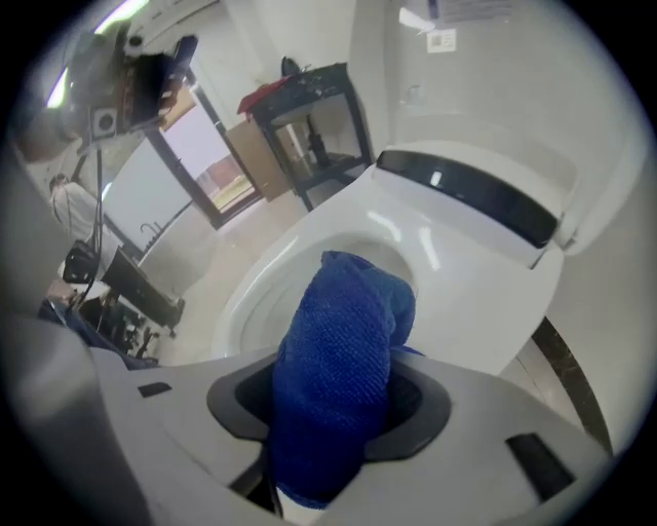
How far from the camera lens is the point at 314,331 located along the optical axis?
0.07m

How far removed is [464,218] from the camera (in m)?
0.16

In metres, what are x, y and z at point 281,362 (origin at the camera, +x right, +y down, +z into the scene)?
(-0.024, 0.049, 0.068)

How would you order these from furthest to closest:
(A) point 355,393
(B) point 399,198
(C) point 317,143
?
(C) point 317,143 > (B) point 399,198 > (A) point 355,393

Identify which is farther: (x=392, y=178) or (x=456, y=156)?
(x=392, y=178)

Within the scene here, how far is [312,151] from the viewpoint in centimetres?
85.2

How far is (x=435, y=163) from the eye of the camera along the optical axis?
192mm

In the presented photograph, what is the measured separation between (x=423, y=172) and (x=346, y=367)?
11.15 inches

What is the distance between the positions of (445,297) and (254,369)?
0.18 m

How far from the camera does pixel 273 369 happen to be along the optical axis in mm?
72

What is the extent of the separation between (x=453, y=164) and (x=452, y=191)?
44 mm

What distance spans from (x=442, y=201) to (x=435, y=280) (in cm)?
11.8

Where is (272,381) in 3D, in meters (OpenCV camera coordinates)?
(-0.030, 0.062, 0.067)

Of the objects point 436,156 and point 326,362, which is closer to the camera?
point 326,362

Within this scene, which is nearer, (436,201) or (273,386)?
(273,386)

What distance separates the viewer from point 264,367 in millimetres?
65

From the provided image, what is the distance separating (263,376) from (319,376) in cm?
3.0

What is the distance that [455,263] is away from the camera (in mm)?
156

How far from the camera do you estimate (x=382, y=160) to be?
27.2 centimetres

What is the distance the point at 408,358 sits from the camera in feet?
0.23

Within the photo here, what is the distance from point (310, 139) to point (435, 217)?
96.1 centimetres

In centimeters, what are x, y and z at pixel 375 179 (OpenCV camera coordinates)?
(9.1, -16.8, 28.1)

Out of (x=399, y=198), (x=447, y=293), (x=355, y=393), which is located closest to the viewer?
(x=355, y=393)
